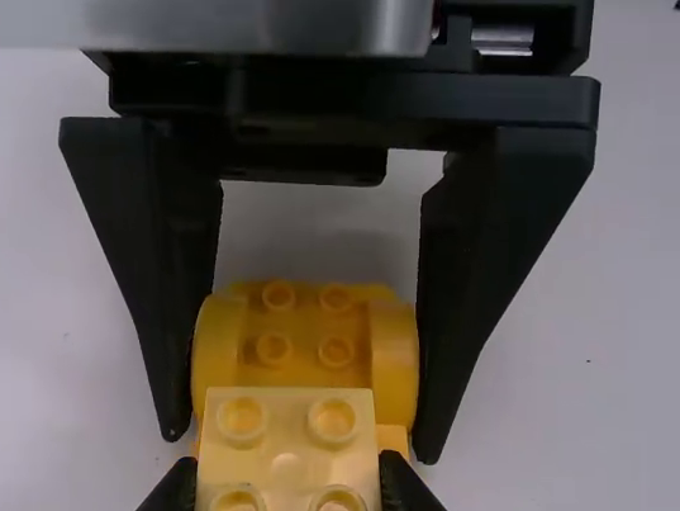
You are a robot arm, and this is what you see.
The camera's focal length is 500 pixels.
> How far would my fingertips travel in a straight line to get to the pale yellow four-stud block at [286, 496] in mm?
3 mm
